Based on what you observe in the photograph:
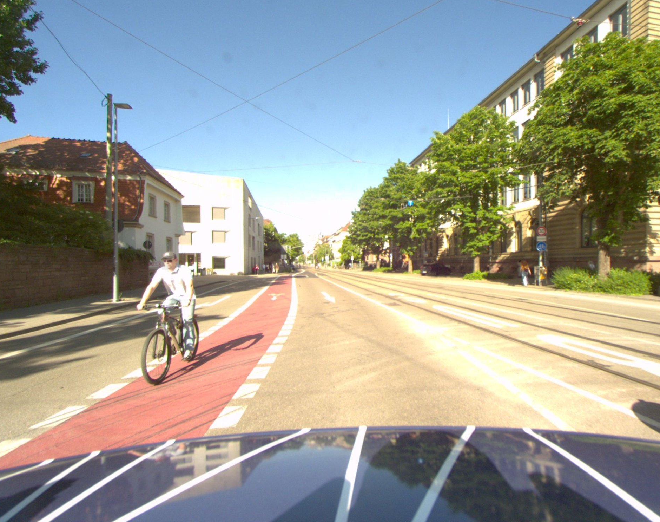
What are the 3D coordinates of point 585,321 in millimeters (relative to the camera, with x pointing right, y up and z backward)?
(7031, -1644, -8007)

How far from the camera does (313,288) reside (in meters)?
21.1

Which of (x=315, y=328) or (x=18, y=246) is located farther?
(x=18, y=246)

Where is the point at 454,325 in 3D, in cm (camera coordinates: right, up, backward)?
(331, -168, -800)

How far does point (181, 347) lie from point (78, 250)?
14.6m

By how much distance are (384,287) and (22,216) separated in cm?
1805

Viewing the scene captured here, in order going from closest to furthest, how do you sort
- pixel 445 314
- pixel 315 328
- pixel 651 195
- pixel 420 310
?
pixel 315 328
pixel 445 314
pixel 420 310
pixel 651 195

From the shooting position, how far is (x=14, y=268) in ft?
41.9

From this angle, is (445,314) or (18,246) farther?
(18,246)

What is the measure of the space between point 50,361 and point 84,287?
38.8 feet

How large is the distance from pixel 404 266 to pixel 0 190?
190 feet

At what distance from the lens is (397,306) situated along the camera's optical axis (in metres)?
12.0

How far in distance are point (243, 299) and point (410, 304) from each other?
28.0ft

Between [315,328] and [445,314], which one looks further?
[445,314]

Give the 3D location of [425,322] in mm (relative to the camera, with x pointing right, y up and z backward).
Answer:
(2737, -1719, -8665)

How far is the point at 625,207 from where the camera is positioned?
13.4 m

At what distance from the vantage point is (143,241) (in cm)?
2494

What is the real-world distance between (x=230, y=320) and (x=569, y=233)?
25.3 meters

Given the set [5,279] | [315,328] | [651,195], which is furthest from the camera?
[651,195]

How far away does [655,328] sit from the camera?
22.5 ft

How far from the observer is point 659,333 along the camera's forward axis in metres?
6.39

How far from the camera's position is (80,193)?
23.9m

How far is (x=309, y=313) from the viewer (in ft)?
36.4
